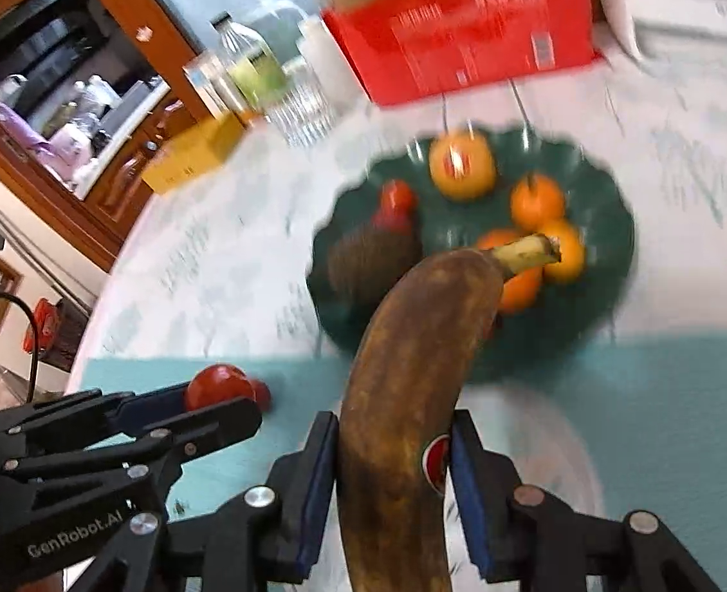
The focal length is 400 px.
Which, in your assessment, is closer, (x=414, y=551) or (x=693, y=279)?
(x=414, y=551)

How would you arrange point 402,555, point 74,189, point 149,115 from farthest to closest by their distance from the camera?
point 149,115, point 74,189, point 402,555

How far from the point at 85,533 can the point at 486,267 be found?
5.53 inches

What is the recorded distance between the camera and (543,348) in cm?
20.6

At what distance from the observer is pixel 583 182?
253mm

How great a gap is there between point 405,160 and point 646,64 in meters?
0.327

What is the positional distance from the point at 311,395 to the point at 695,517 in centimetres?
26.7

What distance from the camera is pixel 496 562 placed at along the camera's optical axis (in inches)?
2.23

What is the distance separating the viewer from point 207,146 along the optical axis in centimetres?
54.3

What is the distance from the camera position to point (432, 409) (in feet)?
0.332

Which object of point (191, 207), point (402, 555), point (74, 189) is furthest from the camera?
point (74, 189)

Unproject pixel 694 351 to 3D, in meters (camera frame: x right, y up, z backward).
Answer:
(0.202, -0.031, -0.176)

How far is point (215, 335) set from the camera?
14.13 inches

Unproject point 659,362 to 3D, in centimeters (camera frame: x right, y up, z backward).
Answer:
(17.8, -3.8, -18.5)

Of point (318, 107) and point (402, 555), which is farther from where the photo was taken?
point (318, 107)

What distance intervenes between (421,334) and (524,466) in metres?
0.142

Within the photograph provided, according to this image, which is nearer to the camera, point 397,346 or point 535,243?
point 397,346

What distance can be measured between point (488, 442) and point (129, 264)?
0.574m

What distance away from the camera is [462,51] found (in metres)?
0.362

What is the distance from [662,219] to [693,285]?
61mm

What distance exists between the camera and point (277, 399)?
0.950ft

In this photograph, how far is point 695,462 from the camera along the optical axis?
0.476 ft

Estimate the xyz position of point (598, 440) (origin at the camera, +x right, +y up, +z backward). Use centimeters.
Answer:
(13.1, -8.0, -18.1)
